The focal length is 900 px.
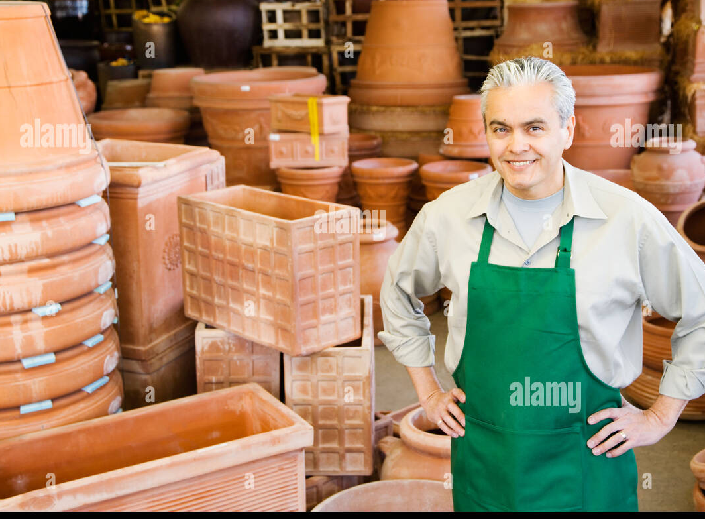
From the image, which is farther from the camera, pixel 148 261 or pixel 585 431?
pixel 148 261

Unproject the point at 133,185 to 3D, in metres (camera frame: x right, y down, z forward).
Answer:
(-0.80, -0.27, 3.29)

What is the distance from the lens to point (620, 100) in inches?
211

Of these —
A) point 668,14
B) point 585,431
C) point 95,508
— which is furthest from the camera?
point 668,14

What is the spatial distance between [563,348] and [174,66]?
21.0 ft

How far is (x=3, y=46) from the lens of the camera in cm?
269

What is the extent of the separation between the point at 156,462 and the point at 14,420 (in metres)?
0.62

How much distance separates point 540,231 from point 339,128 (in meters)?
3.18

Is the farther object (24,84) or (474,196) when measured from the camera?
(24,84)

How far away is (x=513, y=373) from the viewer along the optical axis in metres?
1.97

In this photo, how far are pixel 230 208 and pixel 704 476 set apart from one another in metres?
1.79

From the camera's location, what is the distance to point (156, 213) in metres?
3.45

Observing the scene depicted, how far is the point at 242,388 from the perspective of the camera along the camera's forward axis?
308 centimetres

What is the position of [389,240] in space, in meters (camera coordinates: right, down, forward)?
(0.20, -0.10, 4.81)

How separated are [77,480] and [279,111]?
2.99 metres

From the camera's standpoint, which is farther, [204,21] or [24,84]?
[204,21]

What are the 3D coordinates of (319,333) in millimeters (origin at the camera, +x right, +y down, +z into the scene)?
(-116, 254, 3109)

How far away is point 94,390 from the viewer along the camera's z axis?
9.99ft

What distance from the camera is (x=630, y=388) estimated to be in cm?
419

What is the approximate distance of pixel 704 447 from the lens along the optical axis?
148 inches

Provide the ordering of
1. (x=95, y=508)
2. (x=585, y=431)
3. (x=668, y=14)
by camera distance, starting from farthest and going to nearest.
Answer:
(x=668, y=14) > (x=95, y=508) > (x=585, y=431)

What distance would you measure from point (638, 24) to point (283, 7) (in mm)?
2800
